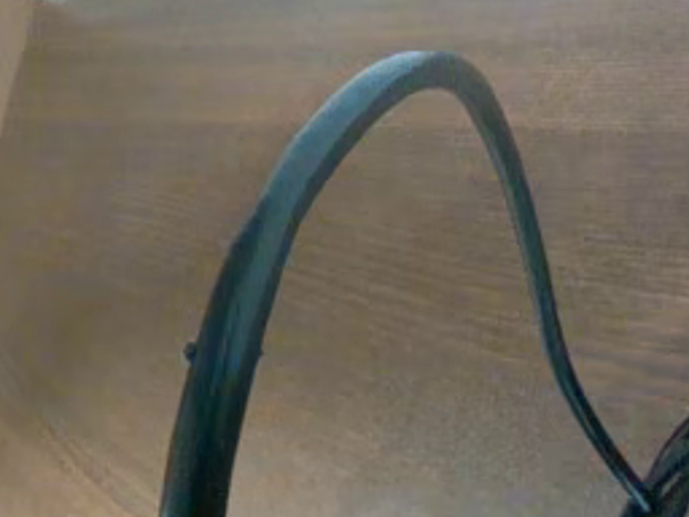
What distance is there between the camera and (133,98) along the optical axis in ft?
2.296

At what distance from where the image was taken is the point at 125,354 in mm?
618

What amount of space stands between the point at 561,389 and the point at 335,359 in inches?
5.19

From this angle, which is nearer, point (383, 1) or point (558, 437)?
point (558, 437)

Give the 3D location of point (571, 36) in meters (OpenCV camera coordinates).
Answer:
(0.096, -0.096, 0.403)

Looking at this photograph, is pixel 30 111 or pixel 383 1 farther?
pixel 30 111

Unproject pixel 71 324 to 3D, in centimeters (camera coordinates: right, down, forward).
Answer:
(-22.4, 5.4, 69.0)

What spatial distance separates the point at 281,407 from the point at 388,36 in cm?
21.2

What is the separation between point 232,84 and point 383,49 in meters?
0.141

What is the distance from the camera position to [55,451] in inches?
26.04

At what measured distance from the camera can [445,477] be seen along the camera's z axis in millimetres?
395

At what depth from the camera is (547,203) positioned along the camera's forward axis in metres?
0.392

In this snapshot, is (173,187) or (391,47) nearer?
(391,47)

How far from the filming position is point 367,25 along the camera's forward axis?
1.657 ft

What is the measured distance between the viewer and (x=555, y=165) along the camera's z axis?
39.4cm

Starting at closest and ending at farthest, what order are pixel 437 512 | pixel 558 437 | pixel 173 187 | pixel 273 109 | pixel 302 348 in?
1. pixel 558 437
2. pixel 437 512
3. pixel 302 348
4. pixel 273 109
5. pixel 173 187

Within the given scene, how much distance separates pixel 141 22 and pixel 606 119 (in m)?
0.462

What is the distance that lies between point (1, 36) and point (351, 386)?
677mm

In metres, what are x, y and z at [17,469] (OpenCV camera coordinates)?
(-0.276, 0.180, 0.703)

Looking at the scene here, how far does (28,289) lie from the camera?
2.535 ft

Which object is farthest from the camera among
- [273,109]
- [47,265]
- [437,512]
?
[47,265]

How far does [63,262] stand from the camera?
2.396 ft

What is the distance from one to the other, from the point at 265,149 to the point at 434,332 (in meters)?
0.189
